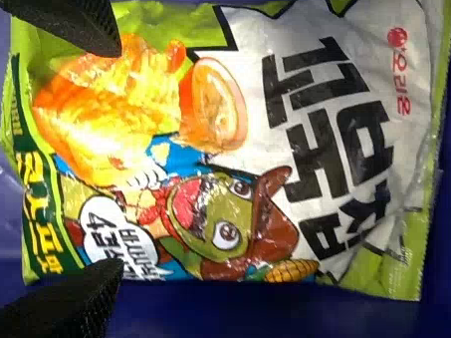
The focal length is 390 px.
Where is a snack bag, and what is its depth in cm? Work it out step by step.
Location: (339, 139)
Endpoints: (217, 279), (228, 6)
Span in the image = sqrt((228 - 217)**2 + (279 - 6)**2) = 273 px
Actual span ~ 13.7 cm
Depth = focal length * actual span / span in the image = 390 * 13.7 / 273 = 19.6 cm
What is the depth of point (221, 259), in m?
0.190
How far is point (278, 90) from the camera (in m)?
0.185
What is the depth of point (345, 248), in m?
0.201
